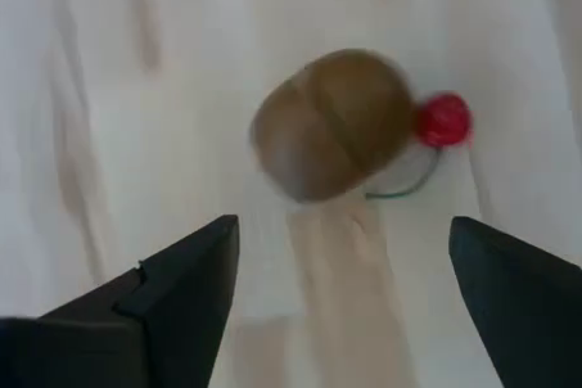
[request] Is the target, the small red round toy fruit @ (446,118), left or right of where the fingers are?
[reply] Right
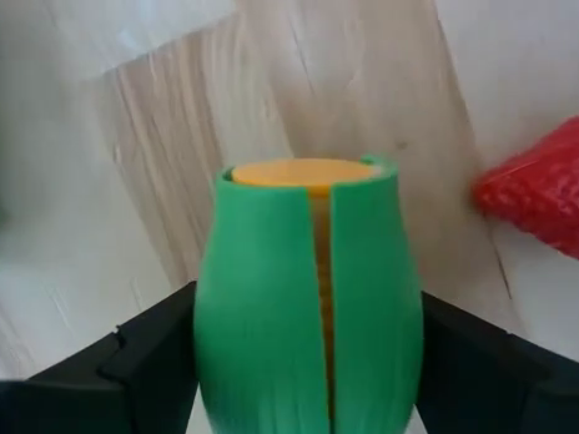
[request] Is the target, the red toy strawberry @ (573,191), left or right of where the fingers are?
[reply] Right
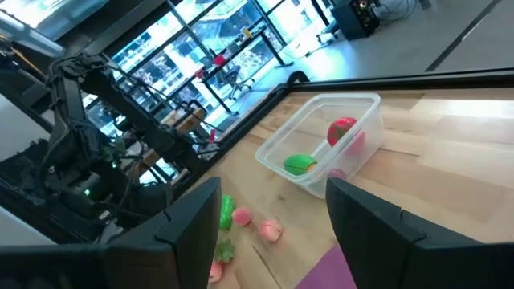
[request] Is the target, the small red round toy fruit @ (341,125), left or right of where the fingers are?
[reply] Right
